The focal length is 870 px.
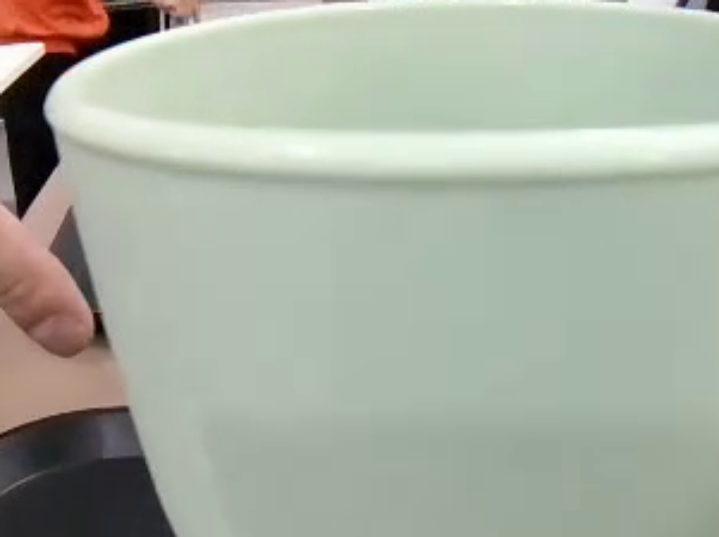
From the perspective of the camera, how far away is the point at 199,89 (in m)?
0.11

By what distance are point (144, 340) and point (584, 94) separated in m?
0.08

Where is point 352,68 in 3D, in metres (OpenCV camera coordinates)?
(-0.001, -0.029, 0.122)

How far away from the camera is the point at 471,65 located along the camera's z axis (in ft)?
0.41

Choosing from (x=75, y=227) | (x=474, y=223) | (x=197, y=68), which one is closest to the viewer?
(x=474, y=223)

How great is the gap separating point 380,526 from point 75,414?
0.25 m

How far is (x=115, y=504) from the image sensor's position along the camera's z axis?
0.27 meters

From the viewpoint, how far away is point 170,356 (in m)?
0.07

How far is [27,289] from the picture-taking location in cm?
18.1

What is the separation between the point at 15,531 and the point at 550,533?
23.7 centimetres

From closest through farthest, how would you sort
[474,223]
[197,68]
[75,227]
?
[474,223] < [197,68] < [75,227]

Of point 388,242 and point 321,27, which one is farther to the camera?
point 321,27

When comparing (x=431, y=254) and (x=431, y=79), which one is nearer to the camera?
(x=431, y=254)

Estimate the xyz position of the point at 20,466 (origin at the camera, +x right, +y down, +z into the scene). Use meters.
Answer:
(-0.118, 0.066, 0.278)

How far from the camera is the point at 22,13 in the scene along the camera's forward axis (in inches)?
69.80

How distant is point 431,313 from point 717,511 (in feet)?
0.11

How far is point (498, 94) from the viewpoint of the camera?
0.12m

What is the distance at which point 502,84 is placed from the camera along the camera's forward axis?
12.5 cm

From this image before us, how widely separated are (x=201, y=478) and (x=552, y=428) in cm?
3.2

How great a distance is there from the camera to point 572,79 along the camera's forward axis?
0.399 ft

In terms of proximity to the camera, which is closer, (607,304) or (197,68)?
(607,304)

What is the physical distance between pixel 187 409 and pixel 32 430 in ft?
0.80

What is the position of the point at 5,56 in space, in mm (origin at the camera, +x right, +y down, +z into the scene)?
(-544, -321, 1223)
